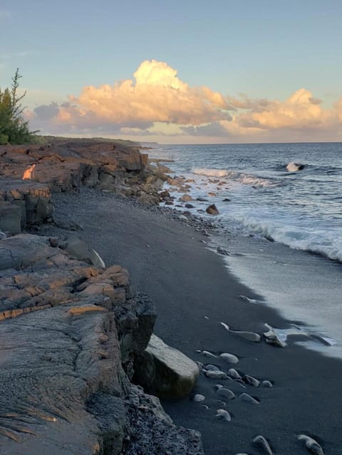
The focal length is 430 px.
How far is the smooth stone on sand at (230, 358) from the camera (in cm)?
510.2
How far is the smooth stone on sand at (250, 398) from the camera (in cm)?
420.3
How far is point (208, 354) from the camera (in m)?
5.180
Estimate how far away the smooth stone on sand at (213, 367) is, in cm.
477.7
